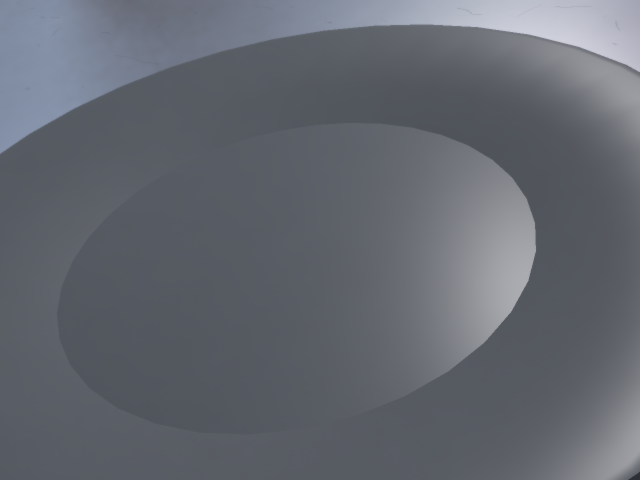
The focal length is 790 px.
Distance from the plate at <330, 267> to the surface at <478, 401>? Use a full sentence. In the real scene, the surface at <478, 401> and the plate at <330, 267> are separated by 7.2 cm, point to point.
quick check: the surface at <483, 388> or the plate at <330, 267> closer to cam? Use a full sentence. Of the surface at <483, 388> and the plate at <330, 267>, the lower depth value goes to the surface at <483, 388>.
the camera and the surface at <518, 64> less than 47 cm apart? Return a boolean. True
